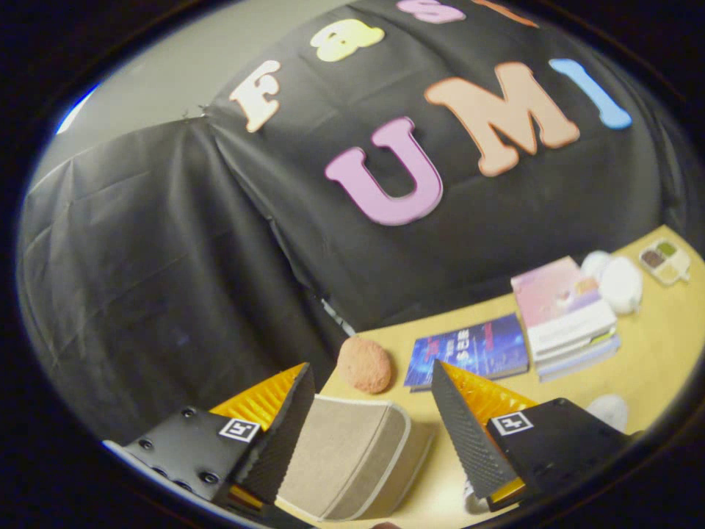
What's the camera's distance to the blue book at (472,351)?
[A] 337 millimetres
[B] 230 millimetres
[A]

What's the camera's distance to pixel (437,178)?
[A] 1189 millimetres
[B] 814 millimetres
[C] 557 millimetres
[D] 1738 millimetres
[C]

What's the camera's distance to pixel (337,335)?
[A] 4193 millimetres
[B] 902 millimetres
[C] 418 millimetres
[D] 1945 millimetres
[B]

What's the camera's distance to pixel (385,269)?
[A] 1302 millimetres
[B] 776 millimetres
[B]

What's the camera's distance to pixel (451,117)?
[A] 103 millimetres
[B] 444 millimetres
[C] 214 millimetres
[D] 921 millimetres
[B]

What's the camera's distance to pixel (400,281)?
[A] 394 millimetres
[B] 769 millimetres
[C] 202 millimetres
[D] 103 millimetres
[B]

